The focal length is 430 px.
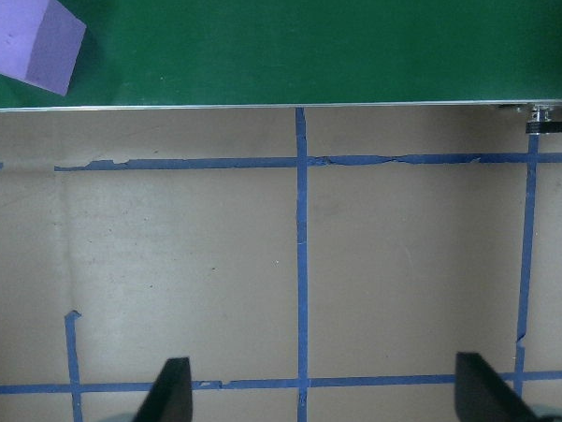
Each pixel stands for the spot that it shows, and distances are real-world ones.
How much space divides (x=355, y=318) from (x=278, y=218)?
5.42 inches

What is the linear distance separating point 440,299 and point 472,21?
276mm

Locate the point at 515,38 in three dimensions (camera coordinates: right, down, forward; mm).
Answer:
(197, -144, 356)

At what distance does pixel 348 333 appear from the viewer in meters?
0.468

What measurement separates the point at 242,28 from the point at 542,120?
28.6 centimetres

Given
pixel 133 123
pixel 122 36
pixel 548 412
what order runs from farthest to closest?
1. pixel 548 412
2. pixel 133 123
3. pixel 122 36

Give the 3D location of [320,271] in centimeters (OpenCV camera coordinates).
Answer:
(4.2, 6.4, 45.8)

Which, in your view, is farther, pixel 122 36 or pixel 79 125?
pixel 79 125

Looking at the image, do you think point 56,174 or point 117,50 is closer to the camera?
point 117,50

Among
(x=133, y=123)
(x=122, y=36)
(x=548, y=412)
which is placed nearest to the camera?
(x=122, y=36)

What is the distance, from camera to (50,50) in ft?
1.085

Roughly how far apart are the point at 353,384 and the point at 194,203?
0.262m

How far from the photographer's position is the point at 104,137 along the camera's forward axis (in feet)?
1.437

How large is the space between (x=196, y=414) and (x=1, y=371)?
216 millimetres

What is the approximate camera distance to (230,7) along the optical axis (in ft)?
1.159

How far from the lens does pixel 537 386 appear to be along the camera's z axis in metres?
0.477

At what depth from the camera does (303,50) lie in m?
0.357

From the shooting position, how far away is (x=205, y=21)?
355 mm

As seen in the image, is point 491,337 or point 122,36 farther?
point 491,337

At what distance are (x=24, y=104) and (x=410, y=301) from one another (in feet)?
1.353

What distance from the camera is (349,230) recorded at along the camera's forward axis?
0.452m

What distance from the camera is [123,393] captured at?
0.477 metres

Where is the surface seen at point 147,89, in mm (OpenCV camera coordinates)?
(-111, -101, 362)
